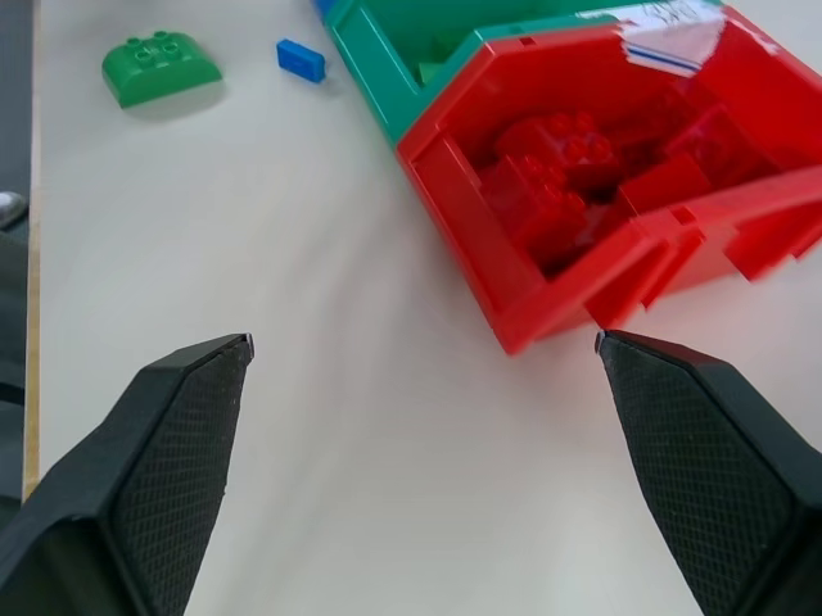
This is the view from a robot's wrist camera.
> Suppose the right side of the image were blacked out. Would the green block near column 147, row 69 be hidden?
no
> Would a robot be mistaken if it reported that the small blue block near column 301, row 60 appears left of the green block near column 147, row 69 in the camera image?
yes
